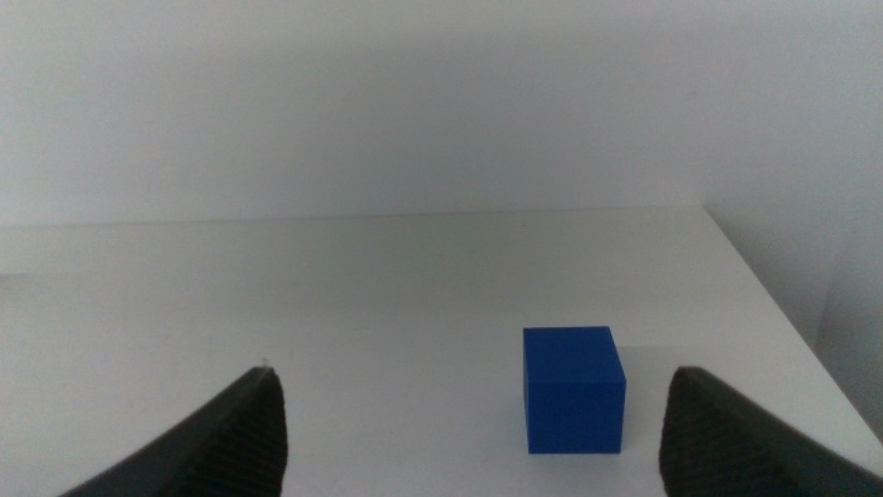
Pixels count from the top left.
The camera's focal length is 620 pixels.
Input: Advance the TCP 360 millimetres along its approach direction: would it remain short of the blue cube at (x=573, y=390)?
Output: No
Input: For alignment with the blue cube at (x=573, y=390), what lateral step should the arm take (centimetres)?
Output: Right 6.0 centimetres
